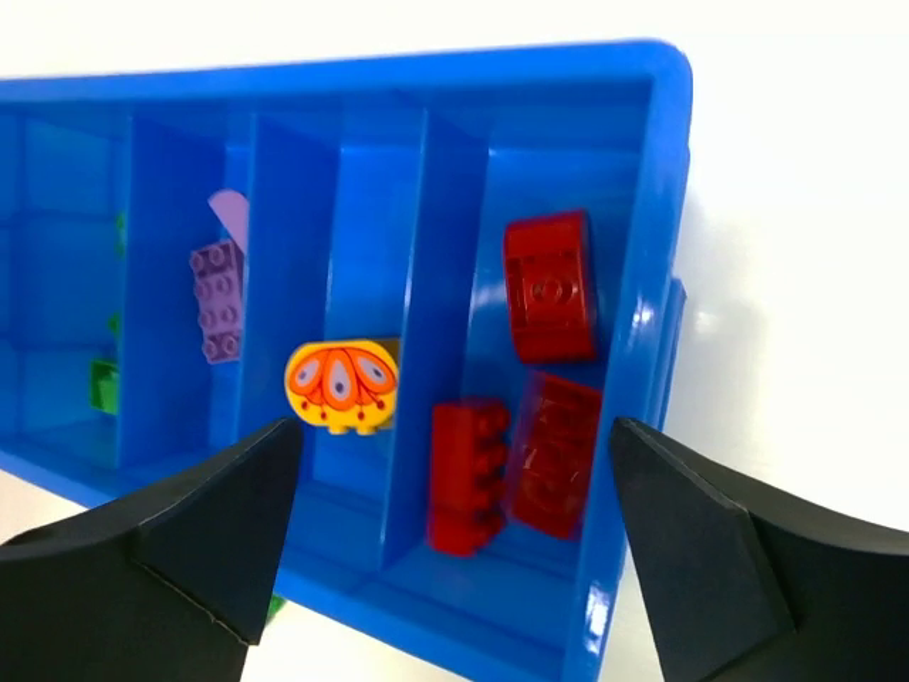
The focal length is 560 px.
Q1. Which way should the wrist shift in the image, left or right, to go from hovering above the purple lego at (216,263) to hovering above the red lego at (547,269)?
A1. right

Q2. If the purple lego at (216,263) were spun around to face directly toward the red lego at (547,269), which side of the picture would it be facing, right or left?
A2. right

